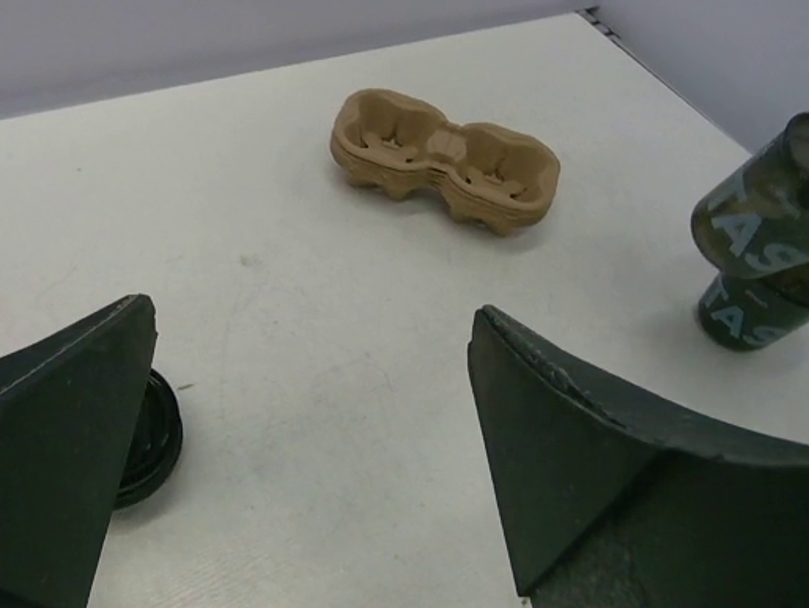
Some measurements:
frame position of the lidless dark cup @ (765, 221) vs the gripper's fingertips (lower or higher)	Higher.
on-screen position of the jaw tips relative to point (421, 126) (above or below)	Below.
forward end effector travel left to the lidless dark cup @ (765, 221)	17 cm.
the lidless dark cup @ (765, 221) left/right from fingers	Right by 27 cm.
